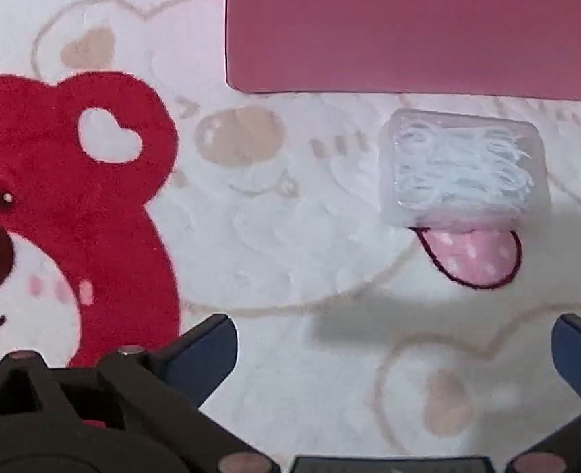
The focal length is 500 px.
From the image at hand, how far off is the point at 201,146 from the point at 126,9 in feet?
0.365

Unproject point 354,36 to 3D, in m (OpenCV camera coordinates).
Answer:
(0.029, -0.098, 0.234)

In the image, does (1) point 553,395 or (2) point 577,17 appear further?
(1) point 553,395

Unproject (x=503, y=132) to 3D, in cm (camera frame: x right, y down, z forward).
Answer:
(11.7, -5.8, 26.1)

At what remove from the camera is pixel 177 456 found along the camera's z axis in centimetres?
6.7

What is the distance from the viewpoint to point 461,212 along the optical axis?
261mm

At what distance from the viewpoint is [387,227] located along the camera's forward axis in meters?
0.273

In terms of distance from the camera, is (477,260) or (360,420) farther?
(477,260)

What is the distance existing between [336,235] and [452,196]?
0.213 ft

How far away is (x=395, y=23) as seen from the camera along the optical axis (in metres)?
0.224

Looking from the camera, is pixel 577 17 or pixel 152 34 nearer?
pixel 577 17

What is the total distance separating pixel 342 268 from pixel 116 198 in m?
0.126

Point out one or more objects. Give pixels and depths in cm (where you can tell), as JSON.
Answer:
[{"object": "pink box", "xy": [452, 36], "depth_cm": 23.6}, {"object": "clear plastic case", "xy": [464, 169]}, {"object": "bear-print bedspread", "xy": [48, 9], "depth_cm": 28.6}]

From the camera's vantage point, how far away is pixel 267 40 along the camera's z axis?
23.3 centimetres

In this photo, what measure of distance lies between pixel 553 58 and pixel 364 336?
19.2cm

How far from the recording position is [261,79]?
0.269 metres

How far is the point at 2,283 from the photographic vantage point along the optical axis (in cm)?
24.2

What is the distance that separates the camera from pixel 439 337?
25.7 centimetres
